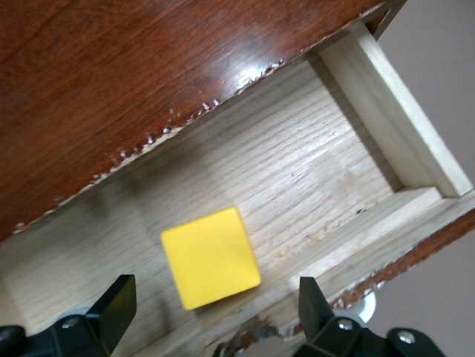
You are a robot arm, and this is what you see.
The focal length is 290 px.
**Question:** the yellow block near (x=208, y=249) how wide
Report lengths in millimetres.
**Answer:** 48 millimetres or so.

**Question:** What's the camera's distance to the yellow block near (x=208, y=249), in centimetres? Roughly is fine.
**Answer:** Somewhere near 17 centimetres.

